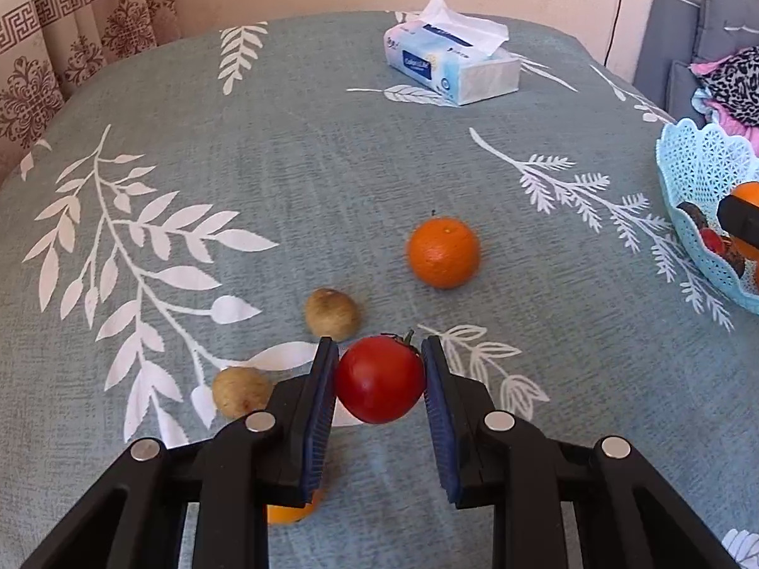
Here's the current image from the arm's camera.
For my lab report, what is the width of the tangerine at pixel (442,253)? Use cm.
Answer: around 4.0 cm
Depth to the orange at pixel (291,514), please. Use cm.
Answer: around 12.0 cm
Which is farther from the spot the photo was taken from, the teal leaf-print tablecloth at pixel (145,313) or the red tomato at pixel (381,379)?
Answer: the teal leaf-print tablecloth
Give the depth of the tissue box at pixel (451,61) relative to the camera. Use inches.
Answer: around 12.7 in
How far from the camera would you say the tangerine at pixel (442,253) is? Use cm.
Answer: around 19.9 cm
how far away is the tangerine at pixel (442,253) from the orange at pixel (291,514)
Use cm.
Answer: around 14.3 cm
